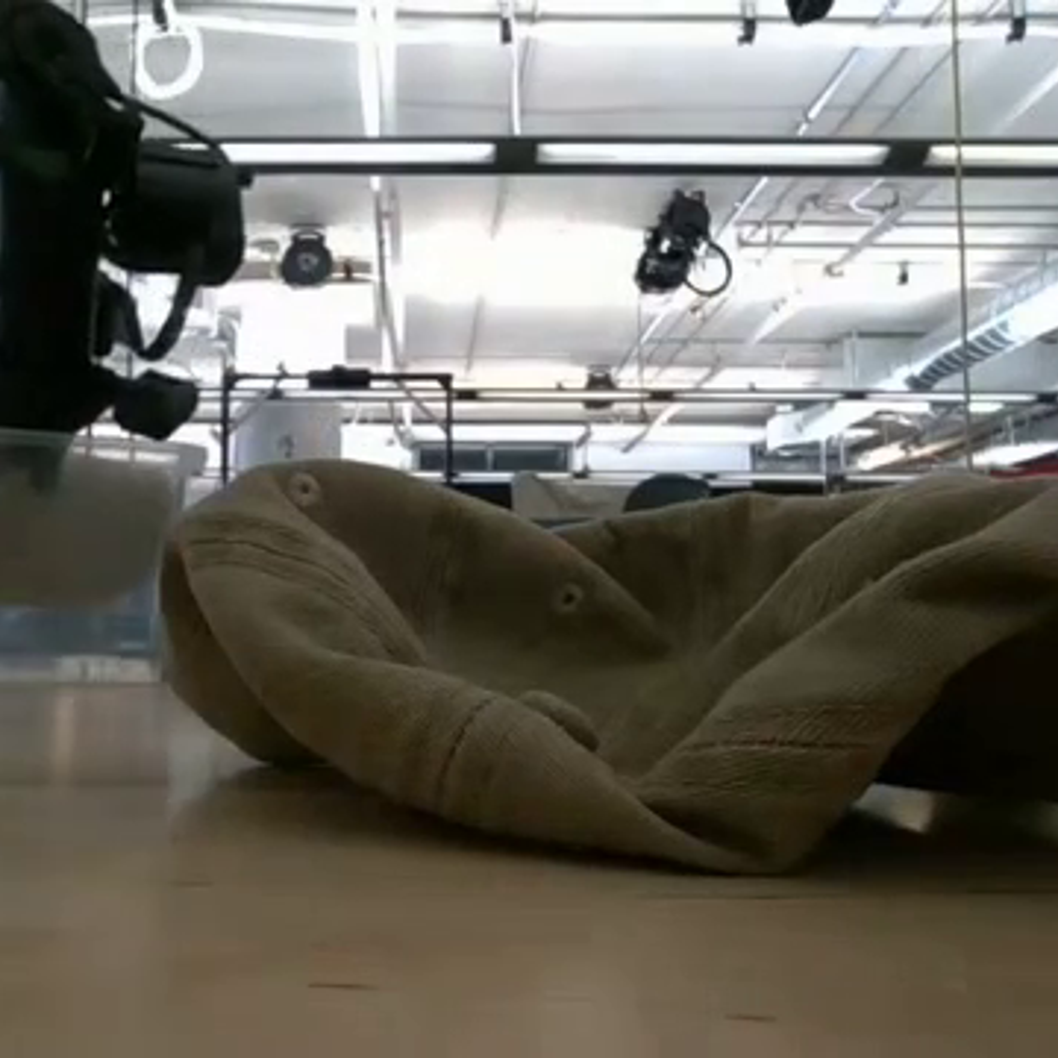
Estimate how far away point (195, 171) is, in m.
0.546
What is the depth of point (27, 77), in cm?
49.5
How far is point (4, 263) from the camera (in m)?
0.519
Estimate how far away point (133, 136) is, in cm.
51.8
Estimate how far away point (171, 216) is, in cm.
53.1
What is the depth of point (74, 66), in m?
0.500
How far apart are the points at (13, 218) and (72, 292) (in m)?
0.047
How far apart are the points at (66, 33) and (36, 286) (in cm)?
13.0
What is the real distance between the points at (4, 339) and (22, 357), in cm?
1.4
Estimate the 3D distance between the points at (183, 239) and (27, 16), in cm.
13.3
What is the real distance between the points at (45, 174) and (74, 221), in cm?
2.7
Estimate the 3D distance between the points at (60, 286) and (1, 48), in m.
0.120
